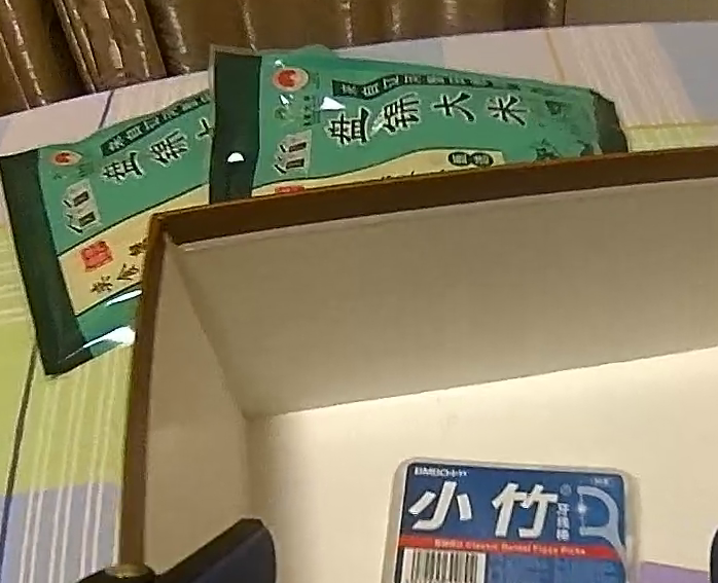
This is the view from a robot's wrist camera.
How much distance separates the camera from the spot at pixel (336, 116) in millimetres?
Answer:
380
Is the spot at pixel (672, 437) more in the foreground than the spot at pixel (460, 535)? Answer yes or no.
Answer:
No
what depth is the spot at pixel (159, 260) at
Report lengths in millimetres.
Answer:
226
